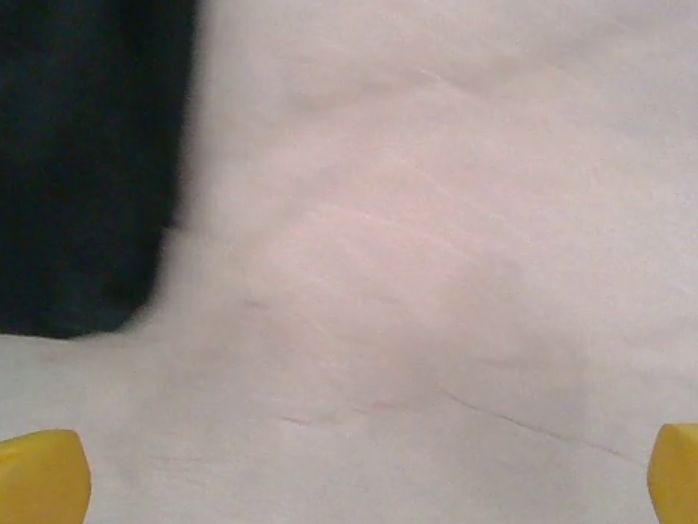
The offset in depth of the spot at (152, 195) relative to the spot at (689, 455) is 14.8 centimeters.
The spot at (605, 93) lies at roughly 21.1 centimeters from the camera.
The Euclidean distance from the spot at (689, 455) to the spot at (264, 300) measures 17.3 centimeters.
The spot at (83, 131) has a depth from the camera of 21.9 centimeters.
Relative to the camera, the spot at (264, 300) sits at a depth of 23.5 centimeters.
The depth of the spot at (457, 192) is 22.1 centimeters.
Relative to the camera, the spot at (270, 270) sits at a depth of 23.5 centimeters.
The spot at (457, 192) and the spot at (152, 195) are 11.9 centimeters apart.
